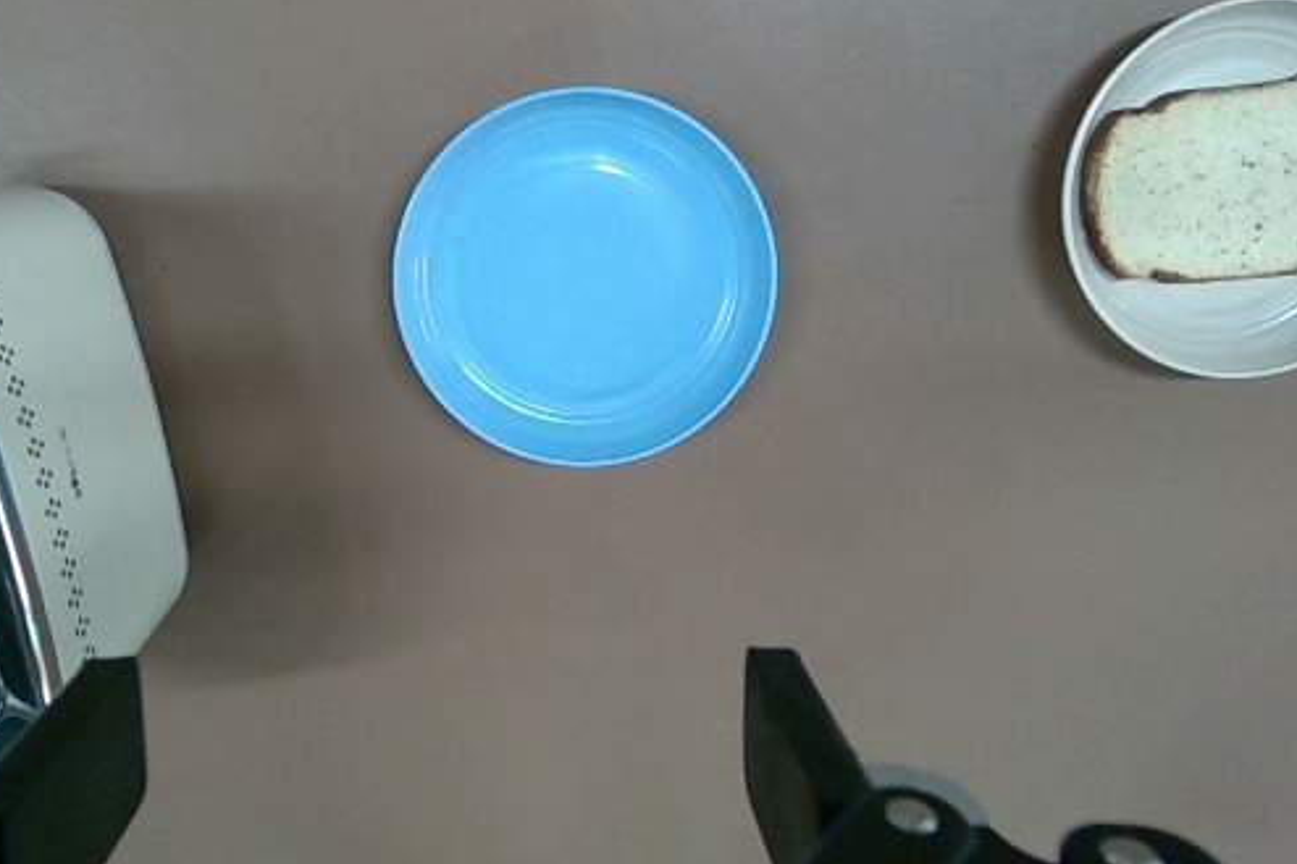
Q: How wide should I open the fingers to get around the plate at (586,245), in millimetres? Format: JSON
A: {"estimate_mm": 199}
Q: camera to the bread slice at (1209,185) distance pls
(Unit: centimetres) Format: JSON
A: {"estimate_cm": 52.8}
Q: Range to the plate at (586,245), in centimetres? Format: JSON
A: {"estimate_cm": 54.1}
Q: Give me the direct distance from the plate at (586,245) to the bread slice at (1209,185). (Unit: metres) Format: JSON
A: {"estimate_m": 0.327}
